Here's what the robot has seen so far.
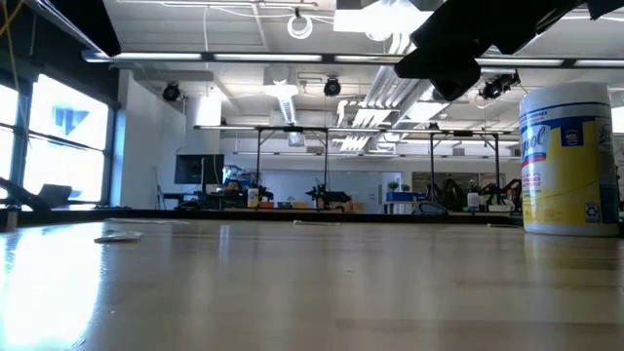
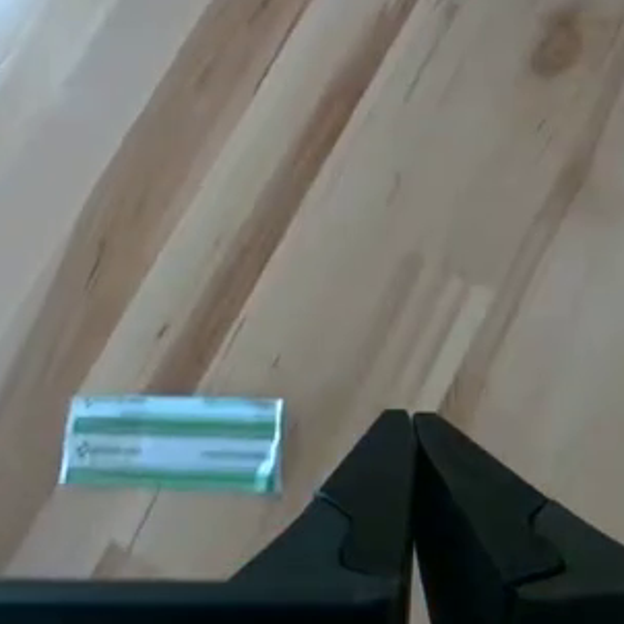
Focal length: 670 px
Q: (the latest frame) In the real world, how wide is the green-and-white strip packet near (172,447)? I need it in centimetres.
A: 3.6 centimeters
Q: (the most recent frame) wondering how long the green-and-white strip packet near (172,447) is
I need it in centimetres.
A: 9.0 centimeters
